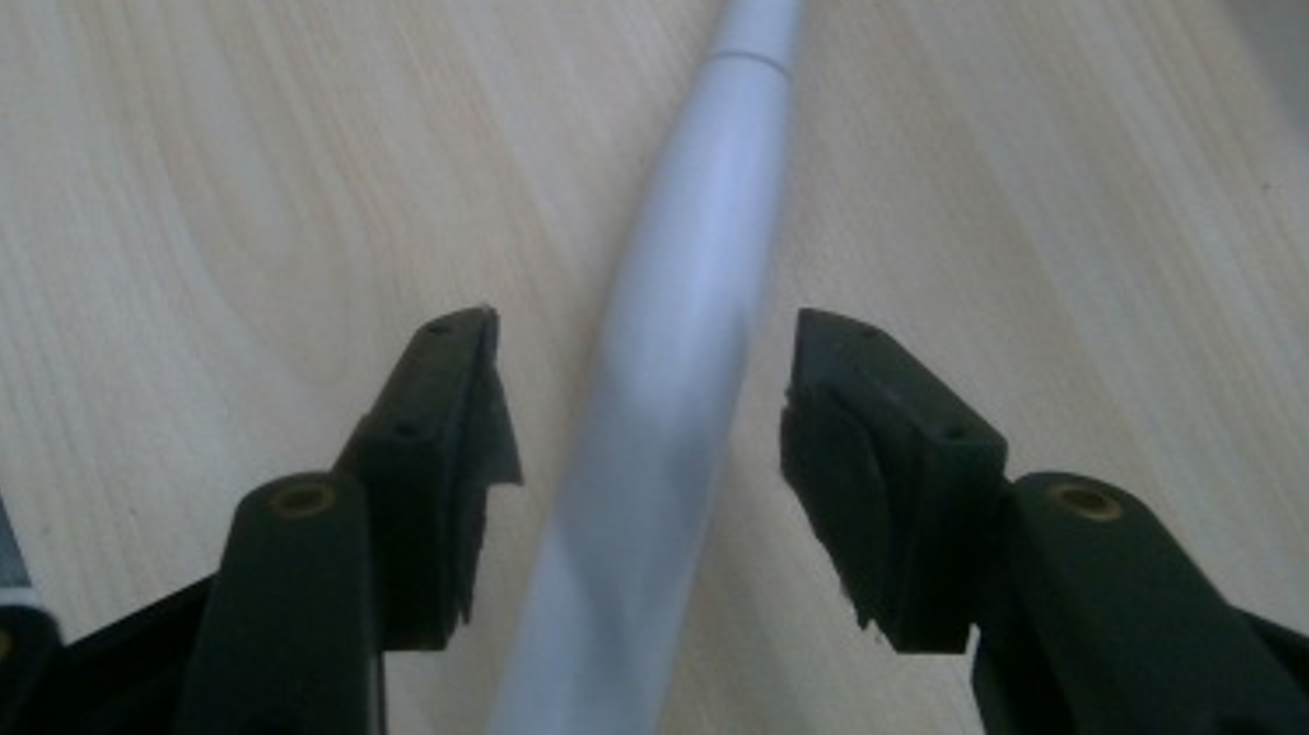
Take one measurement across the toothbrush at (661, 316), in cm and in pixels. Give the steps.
Actual size ≈ 2.3 cm
Endpoints: (612, 302), (746, 340)
Apparent size = √((746 − 612)² + (340 − 302)²) = 139 px
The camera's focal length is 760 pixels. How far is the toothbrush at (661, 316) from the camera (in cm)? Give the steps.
Distance from the camera = focal length × actual size ÷ apparent size = 760 × 2.3 ÷ 139 = 12.6 cm
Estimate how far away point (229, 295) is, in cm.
14.3
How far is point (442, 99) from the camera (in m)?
0.147
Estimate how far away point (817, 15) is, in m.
0.148
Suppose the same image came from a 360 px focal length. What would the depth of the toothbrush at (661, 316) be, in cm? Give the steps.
Distance from the camera = focal length × actual size ÷ apparent size = 360 × 2.3 ÷ 139 = 6.0 cm
